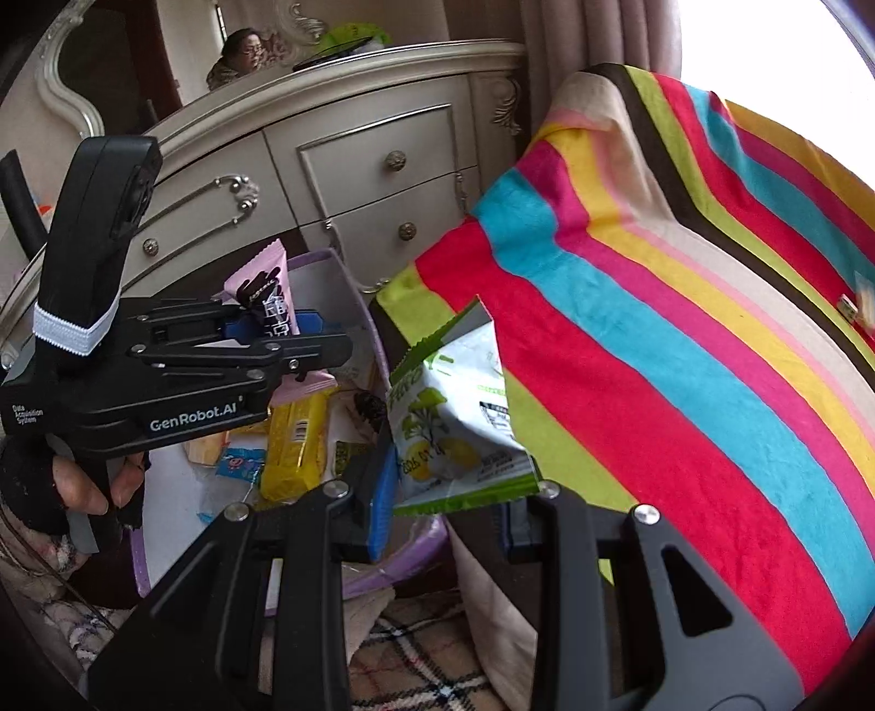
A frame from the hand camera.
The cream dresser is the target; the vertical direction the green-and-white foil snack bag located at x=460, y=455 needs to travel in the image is up.
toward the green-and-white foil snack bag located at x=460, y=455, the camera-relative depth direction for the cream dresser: closer
